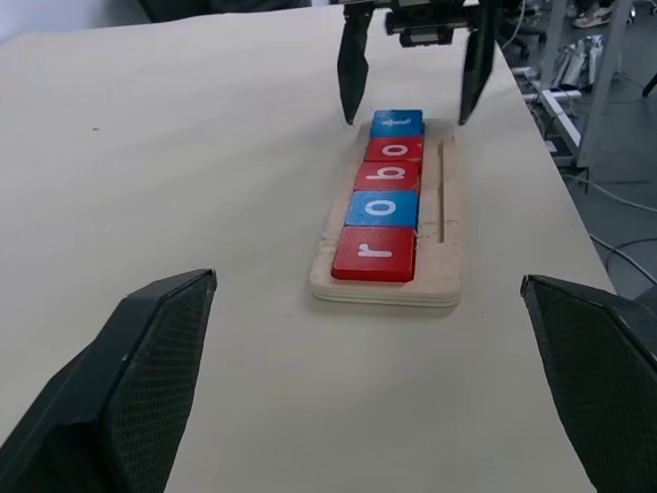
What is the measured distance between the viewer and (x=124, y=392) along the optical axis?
6.0cm

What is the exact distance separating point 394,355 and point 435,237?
62 mm

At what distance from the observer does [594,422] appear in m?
0.073

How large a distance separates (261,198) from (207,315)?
0.163 meters

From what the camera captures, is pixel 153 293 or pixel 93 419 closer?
pixel 93 419

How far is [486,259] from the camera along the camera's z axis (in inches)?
7.58

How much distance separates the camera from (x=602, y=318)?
0.072 m

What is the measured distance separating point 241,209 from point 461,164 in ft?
0.421

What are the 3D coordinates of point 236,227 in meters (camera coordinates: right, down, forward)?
(-0.048, -0.010, 0.237)

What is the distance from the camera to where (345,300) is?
0.597 feet

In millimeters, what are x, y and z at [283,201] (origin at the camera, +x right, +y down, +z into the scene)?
(-25, -25, 252)

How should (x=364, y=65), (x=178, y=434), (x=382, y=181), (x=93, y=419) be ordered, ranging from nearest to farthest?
(x=93, y=419), (x=178, y=434), (x=382, y=181), (x=364, y=65)

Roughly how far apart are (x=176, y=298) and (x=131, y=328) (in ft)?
0.040

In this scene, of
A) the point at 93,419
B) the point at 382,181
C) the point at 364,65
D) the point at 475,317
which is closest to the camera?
the point at 93,419

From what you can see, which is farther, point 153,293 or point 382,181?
point 382,181

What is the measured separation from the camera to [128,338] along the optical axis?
6.6cm

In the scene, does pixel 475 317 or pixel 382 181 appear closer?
pixel 475 317

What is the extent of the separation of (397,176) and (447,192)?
28mm

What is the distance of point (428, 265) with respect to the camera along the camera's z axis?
18.3 cm

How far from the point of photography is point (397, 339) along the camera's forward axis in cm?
16.5

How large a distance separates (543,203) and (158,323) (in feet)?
0.666

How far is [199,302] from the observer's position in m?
0.093

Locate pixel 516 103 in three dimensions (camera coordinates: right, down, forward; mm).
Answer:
(133, -102, 317)
